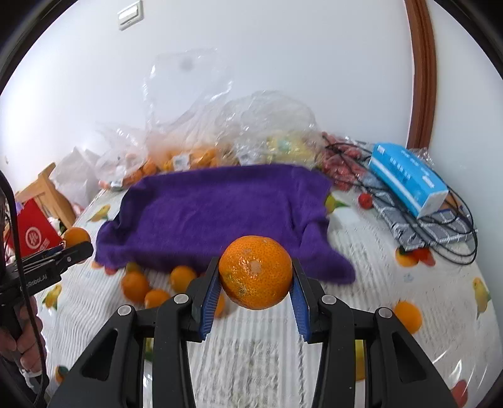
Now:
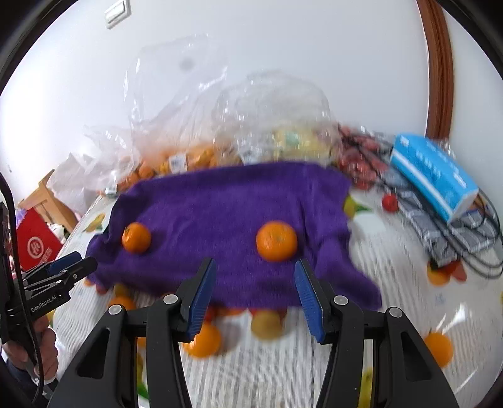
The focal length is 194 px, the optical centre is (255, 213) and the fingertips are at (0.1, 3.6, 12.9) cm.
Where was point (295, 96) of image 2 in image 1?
[288, 110]
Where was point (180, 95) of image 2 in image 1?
[195, 104]
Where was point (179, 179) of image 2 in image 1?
[183, 176]
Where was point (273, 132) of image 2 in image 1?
[268, 139]
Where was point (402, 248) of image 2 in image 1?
[373, 236]
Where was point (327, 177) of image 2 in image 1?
[312, 178]
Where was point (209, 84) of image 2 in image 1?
[217, 95]
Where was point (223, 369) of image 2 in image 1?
[225, 328]
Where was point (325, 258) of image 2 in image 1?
[308, 240]
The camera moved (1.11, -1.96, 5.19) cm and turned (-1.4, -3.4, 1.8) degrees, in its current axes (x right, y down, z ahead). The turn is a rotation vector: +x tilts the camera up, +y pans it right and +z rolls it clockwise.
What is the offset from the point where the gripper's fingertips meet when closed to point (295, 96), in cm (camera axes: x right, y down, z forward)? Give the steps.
In image 1: (288, 110)
Lens distortion: too large to triangulate
Estimated depth ≈ 20.7 cm
Right of the camera ≈ 5.0 cm
Down from the camera ≈ -14.6 cm
From the fingertips = (right, down, depth) - fingertips = (5.0, -14.6, 20.7) - (0.1, 3.6, 12.9) = (4.9, -18.2, 7.8) cm
Would closing now pinch that exact spot? no
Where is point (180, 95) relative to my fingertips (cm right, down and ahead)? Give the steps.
In image 1: (195, 104)
Lens distortion: too large to triangulate
Estimated depth ≈ 23.3 cm
Right of the camera ≈ -11.1 cm
Down from the camera ≈ -17.6 cm
From the fingertips = (right, down, depth) - fingertips = (-11.1, -17.6, 23.3) - (0.1, 3.6, 12.9) = (-11.2, -21.2, 10.4) cm
Would closing now pinch that exact spot? no
